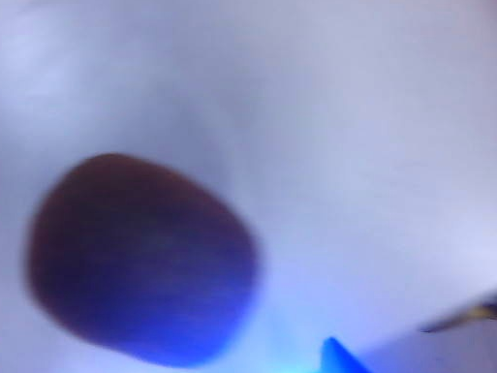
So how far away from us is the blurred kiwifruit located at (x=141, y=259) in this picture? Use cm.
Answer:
about 16.6 cm
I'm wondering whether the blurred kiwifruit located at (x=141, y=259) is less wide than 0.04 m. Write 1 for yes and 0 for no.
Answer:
0
